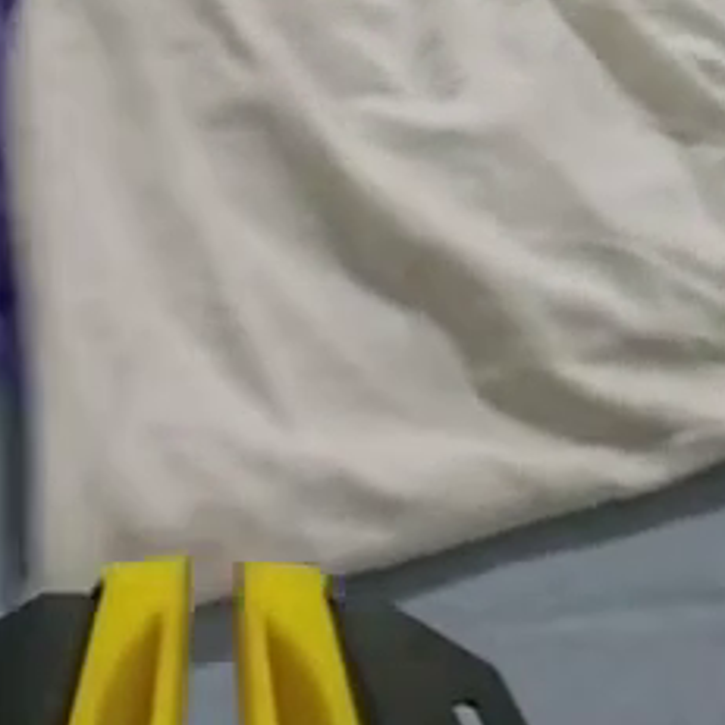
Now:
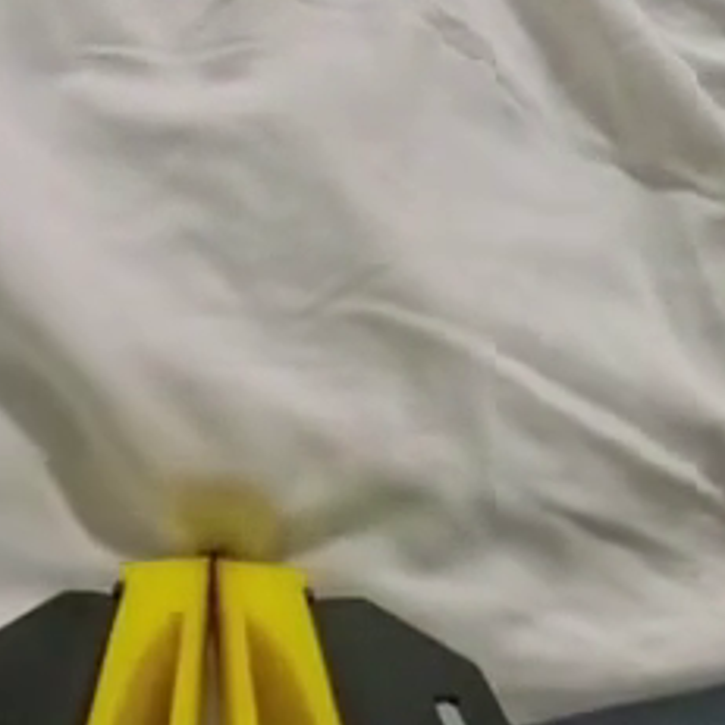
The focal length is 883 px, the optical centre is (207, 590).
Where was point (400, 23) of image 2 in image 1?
[528, 54]
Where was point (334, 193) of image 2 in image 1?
[543, 169]
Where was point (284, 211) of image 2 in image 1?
[523, 183]
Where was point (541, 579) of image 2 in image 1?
[701, 382]
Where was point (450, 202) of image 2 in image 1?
[598, 169]
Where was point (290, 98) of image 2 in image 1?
[496, 111]
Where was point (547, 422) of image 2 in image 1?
[685, 292]
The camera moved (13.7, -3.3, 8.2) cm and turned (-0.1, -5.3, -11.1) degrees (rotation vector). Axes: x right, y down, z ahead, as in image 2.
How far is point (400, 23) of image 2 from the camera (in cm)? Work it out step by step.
Match in image 1: (528, 54)
Lens distortion: too large to triangulate
Depth ≈ 19.3 cm
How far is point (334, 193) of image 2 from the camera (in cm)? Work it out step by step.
Match in image 1: (543, 169)
Lens distortion: too large to triangulate
Depth ≈ 17.4 cm
